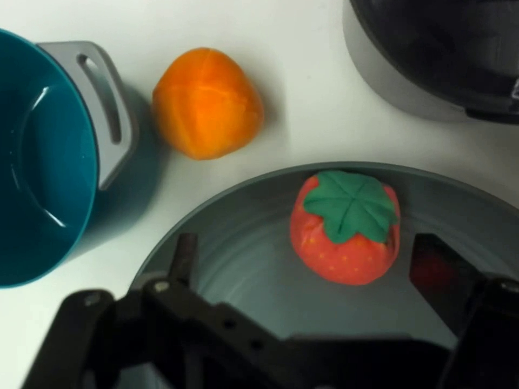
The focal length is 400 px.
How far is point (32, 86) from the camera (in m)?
0.234
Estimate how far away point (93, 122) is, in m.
0.160
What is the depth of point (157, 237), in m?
0.248
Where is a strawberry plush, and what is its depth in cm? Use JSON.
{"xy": [346, 212], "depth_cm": 16.7}
